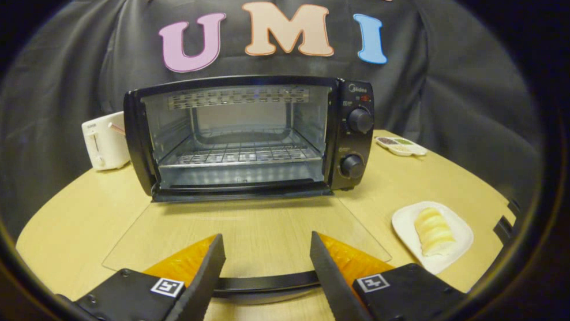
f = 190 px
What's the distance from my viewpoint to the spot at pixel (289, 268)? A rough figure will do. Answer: It's 0.17 meters away.
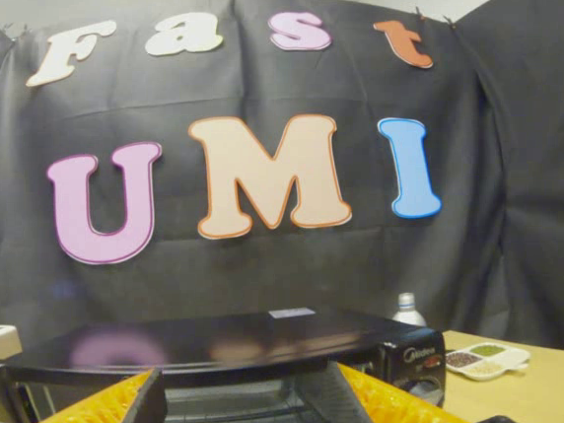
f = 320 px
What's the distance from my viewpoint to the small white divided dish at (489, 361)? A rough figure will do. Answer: It's 0.44 meters away.
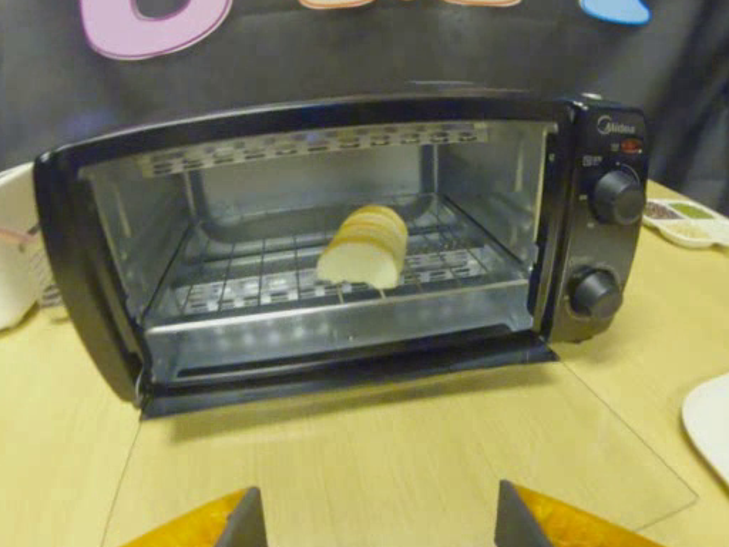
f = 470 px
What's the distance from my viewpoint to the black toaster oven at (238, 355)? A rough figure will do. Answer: It's 0.29 meters away.
